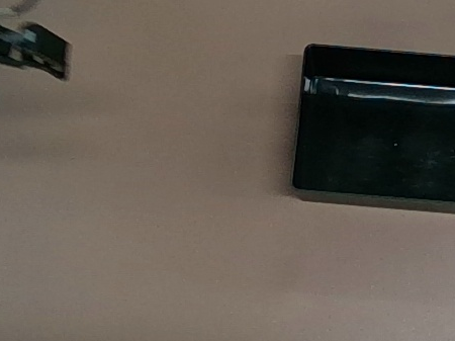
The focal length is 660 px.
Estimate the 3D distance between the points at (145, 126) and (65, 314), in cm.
32.3
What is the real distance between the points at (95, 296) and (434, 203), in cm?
55.6
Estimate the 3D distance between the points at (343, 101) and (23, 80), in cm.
55.7
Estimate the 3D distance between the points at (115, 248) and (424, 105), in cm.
56.1
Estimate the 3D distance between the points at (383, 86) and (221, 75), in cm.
28.2
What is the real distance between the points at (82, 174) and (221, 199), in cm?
23.6
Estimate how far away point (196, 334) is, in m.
1.008
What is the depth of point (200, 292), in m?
1.030
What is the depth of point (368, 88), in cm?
114.3
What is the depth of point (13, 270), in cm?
104.1
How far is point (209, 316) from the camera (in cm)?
102.1
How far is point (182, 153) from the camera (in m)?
1.105
